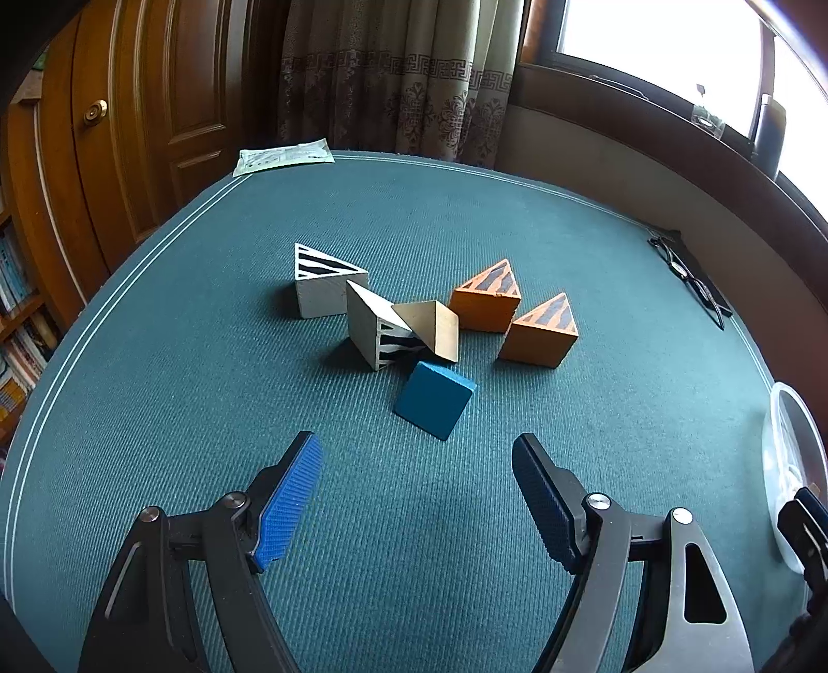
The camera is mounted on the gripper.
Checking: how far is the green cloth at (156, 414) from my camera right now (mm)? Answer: 126 millimetres.
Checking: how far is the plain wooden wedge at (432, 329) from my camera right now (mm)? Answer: 152 millimetres.
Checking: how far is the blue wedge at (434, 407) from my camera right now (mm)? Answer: 143 millimetres.
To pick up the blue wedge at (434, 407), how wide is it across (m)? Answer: About 0.030 metres.
